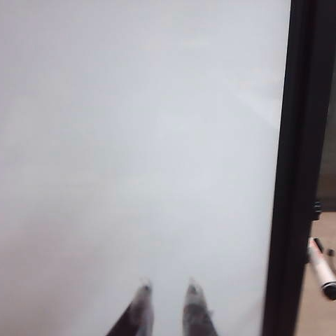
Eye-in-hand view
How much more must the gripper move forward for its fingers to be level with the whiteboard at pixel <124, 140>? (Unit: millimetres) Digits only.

207

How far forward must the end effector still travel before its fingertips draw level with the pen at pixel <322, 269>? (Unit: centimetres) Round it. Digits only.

15

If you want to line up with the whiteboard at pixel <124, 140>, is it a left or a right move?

left

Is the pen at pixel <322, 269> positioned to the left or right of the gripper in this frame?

right

